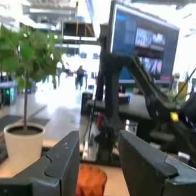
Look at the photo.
(1) Is the gripper going to be short of the cup seen at (91, 180) even after moving 0.17 m in the direction it points?
Solution: yes
